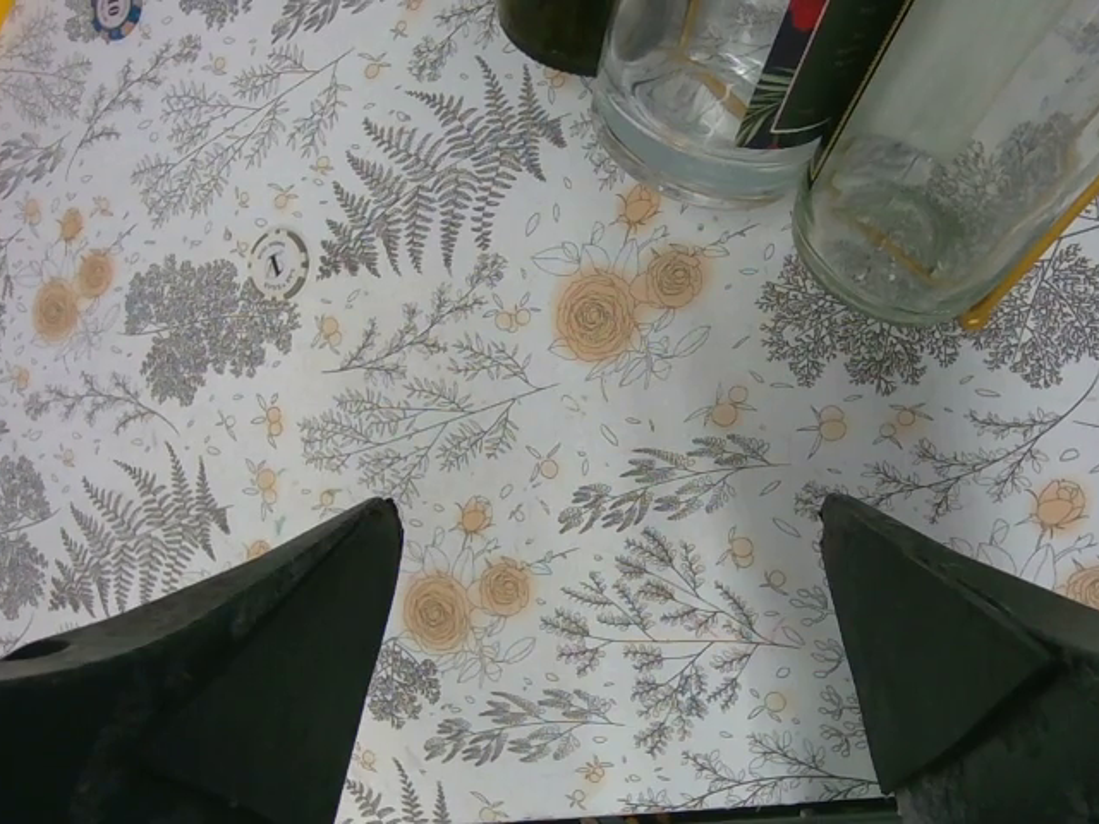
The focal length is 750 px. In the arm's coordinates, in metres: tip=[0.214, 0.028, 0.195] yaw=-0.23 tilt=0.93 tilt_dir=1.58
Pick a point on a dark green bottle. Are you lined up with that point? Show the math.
Dark green bottle: pixel (562, 33)
Going straight down, the gripper lands at: (749, 467)
Error right in the picture ~ -0.065 m
Error up in the picture ~ 0.179 m
Picture right, in the arm's axes = (cos(yaw), sin(yaw)) = (cos(-0.23), sin(-0.23)) = (0.974, -0.228)
Picture up, in the arm's axes = (-sin(yaw), cos(yaw)) = (0.228, 0.974)
Move = error right * picture right + error up * picture up = -0.065 * (0.974, -0.228) + 0.179 * (0.228, 0.974) = (-0.022, 0.189) m
New position = tip + move = (0.214, 0.028) + (-0.022, 0.189) = (0.192, 0.217) m
Length of the move = sqrt((-0.022)**2 + 0.189**2) = 0.190 m
Lined up (within 0.02 m)? 0.190 >= 0.02, so no
